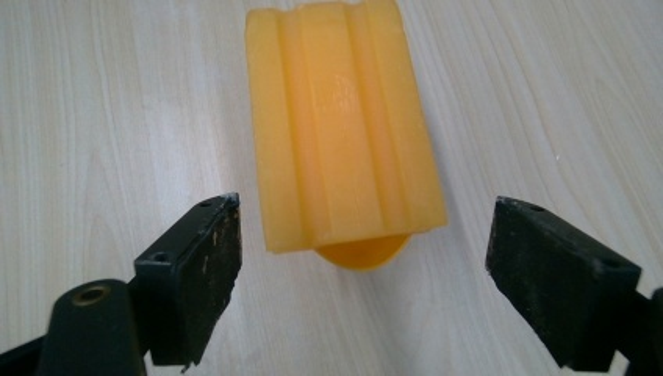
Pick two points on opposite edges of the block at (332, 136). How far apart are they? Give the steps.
Real size ≈ 7.0 cm
Opposite edges: (255, 145), (426, 126)
Apparent size = sqrt((426 - 255)^2 + (145 - 126)^2) = 172 px
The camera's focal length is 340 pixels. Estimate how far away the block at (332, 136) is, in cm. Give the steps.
Depth = focal length * real size / apparent size = 340 * 7.0 / 172 = 13.8 cm
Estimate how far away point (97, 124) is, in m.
0.227
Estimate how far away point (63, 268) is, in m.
0.206
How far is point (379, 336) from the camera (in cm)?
20.2
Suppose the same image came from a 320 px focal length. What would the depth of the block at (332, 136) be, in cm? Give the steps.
Depth = focal length * real size / apparent size = 320 * 7.0 / 172 = 13.0 cm
